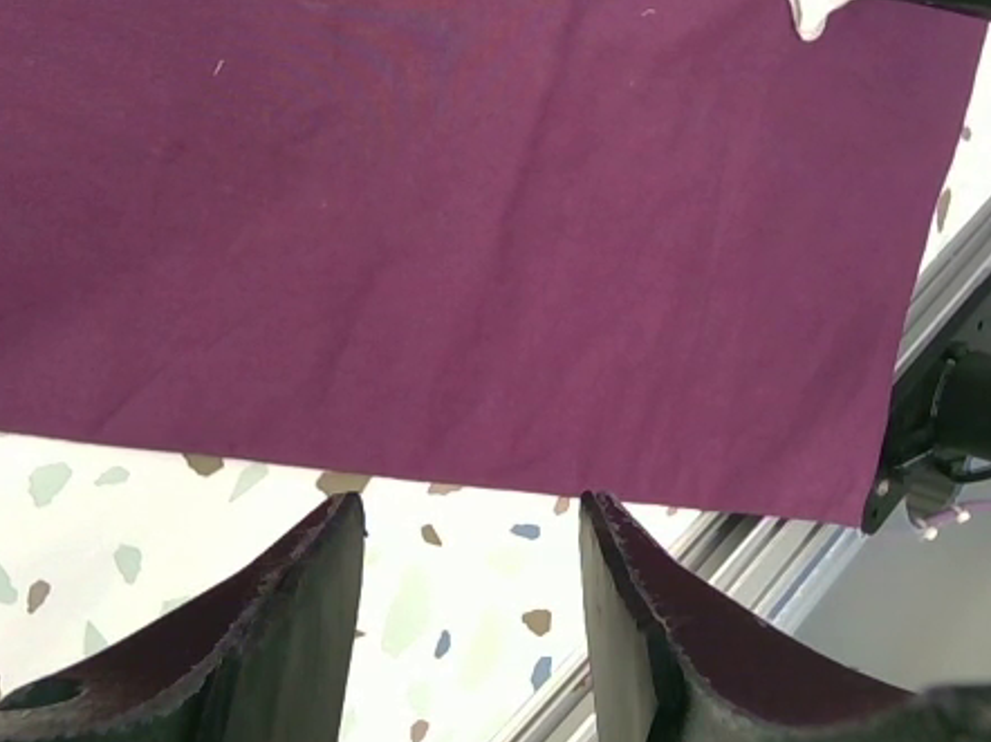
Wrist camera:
> Give the along-axis distance from the fingertip plane to the cloth at (413,146). In inches, please. Tell me briefly.
5.7 inches along the approach axis.
> aligned with the cloth at (413,146) within 0.7 inches?
no
